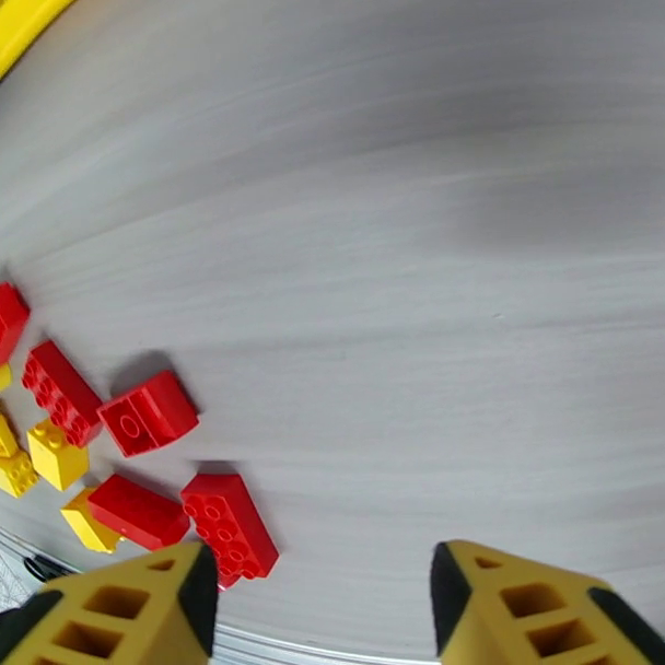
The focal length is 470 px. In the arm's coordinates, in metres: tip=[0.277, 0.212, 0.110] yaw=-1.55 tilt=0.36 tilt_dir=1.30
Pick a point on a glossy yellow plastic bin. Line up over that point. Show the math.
Glossy yellow plastic bin: pixel (4, 35)
Where the gripper would land: (425, 373)
Gap right in the picture ≈ -0.189 m
Gap up in the picture ≈ 0.168 m
Picture right, in the arm's axes = (cos(yaw), sin(yaw)) = (cos(-1.55), sin(-1.55)) = (0.021, -1.000)
Picture up, in the arm's axes = (-sin(yaw), cos(yaw)) = (1.000, 0.021)
Move = gap right * picture right + gap up * picture up = -0.189 * (0.021, -1.000) + 0.168 * (1.000, 0.021) = (0.164, 0.193) m
New position = tip + move = (0.277, 0.212) + (0.164, 0.193) = (0.441, 0.405) m
Distance to move = sqrt(0.164^2 + 0.193^2) = 0.253 m
Lined up before moving (within 0.02 m)? 0.253 >= 0.02, so no
